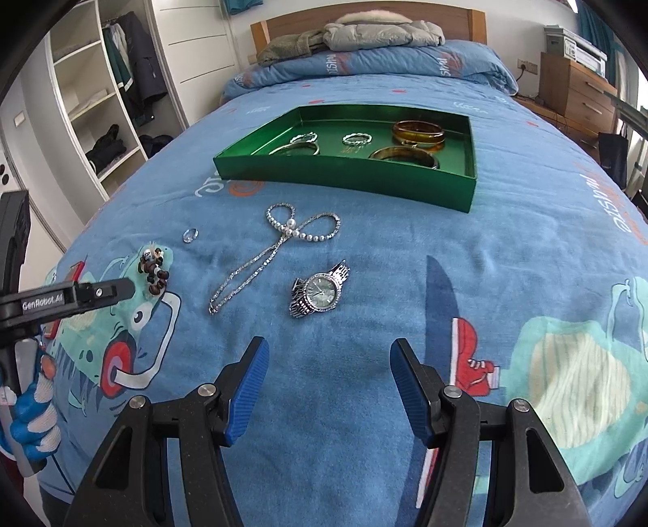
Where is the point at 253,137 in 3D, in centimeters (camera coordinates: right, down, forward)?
(-11.4, -20.8, 32.0)

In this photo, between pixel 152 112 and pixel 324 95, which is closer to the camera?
pixel 324 95

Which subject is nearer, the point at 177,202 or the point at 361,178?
the point at 361,178

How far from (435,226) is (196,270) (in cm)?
20.7

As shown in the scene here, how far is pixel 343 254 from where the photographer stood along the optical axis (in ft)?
0.589

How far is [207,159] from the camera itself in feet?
1.224

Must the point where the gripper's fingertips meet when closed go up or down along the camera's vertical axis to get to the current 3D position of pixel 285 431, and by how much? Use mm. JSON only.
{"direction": "down", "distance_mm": 47}

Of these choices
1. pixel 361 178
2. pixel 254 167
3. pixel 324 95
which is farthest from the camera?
pixel 324 95

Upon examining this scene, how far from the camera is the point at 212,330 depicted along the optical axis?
164 mm

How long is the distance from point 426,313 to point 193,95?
1.735 meters

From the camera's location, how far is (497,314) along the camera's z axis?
130 mm

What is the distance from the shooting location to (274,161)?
24.0 cm

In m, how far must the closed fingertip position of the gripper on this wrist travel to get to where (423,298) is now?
0.064

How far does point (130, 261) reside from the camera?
23.7 centimetres

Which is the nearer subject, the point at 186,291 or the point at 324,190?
the point at 186,291

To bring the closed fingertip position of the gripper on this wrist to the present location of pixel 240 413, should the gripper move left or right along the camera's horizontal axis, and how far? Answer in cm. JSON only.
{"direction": "left", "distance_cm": 3.2}

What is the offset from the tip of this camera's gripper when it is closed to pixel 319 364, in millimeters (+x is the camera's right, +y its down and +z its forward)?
(-7, 13, 6)

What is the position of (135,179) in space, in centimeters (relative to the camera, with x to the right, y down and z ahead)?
(-52.1, -25.9, 48.0)

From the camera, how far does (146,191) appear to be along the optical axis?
0.373 m

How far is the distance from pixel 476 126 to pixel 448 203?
0.311 metres

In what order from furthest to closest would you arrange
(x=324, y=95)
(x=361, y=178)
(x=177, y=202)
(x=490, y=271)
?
(x=324, y=95) → (x=177, y=202) → (x=361, y=178) → (x=490, y=271)

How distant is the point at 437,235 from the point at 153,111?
178.0 cm

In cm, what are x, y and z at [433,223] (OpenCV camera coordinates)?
(8.3, -4.3, 18.4)

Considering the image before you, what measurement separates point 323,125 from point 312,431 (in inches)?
16.71

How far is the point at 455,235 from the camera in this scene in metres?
0.174

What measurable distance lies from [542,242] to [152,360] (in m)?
0.343

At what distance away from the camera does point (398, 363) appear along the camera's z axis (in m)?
0.104
